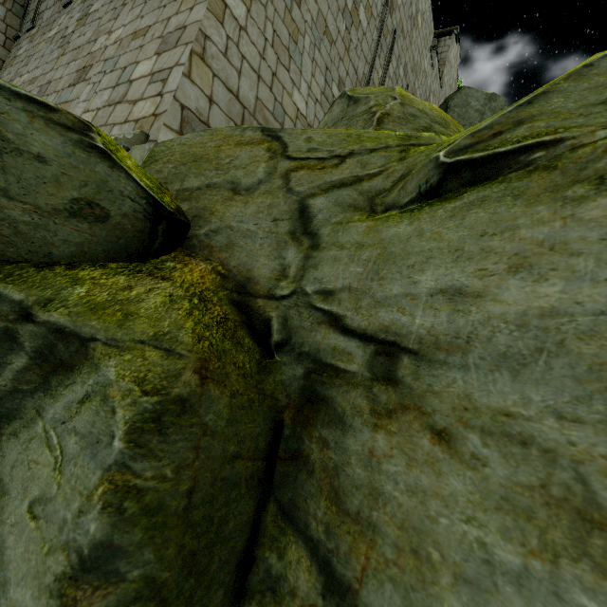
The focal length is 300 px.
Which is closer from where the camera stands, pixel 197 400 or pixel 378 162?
pixel 197 400

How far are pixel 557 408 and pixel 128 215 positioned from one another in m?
1.60

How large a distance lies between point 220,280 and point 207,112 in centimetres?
331

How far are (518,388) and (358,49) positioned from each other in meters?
9.92

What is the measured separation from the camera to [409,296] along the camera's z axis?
100 cm

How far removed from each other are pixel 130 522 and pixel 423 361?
898mm

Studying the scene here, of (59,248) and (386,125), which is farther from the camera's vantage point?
(386,125)

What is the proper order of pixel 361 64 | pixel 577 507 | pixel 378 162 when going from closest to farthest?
pixel 577 507
pixel 378 162
pixel 361 64

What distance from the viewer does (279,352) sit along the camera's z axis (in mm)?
1352

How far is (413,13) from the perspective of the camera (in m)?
10.6

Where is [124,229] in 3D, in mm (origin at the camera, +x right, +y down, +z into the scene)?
(-788, -324, 1338)

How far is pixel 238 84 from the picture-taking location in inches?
167

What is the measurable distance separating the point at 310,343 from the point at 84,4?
986 cm

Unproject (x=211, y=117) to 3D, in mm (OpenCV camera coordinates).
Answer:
(-1160, -2339, 3809)

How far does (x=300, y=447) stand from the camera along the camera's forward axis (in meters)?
1.11

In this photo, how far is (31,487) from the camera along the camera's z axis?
2.86 ft

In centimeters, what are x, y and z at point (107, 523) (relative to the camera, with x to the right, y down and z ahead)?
(-50, 56, 77)

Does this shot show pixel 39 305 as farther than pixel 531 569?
Yes

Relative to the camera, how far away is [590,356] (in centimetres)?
65

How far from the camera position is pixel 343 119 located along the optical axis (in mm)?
2846

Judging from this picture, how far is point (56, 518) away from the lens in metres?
0.80

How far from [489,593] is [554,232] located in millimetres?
836

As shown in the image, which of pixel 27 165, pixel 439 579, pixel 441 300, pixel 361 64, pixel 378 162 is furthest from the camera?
pixel 361 64
